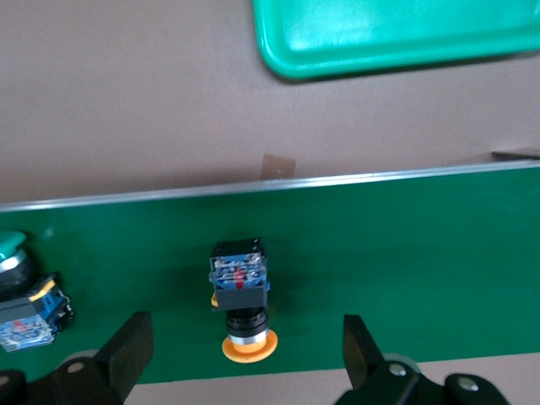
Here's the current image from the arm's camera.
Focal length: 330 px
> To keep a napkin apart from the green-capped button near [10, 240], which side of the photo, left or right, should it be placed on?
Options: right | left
right
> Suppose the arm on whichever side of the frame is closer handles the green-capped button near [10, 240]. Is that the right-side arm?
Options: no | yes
no
